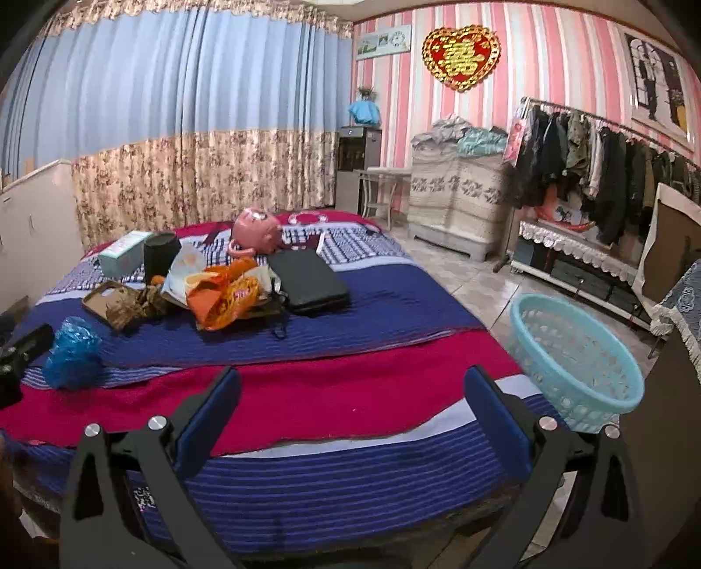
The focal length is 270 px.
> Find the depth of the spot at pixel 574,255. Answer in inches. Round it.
55 in
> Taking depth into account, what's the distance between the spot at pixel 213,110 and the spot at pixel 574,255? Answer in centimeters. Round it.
314 cm
